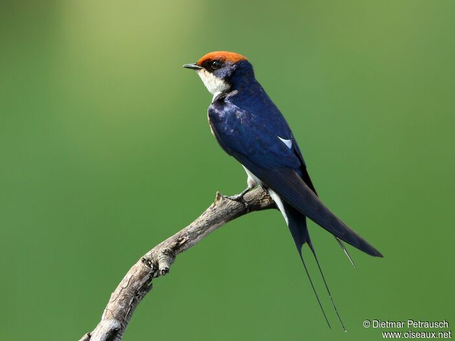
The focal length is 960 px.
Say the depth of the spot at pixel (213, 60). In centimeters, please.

56.8 cm.

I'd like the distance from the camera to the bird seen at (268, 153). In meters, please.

0.533 m.

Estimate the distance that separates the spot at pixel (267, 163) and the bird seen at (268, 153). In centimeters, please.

0.7 cm.

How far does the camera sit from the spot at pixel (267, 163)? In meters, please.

0.529 m.

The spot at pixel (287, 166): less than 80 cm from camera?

Yes.

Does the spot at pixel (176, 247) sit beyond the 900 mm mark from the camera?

No.

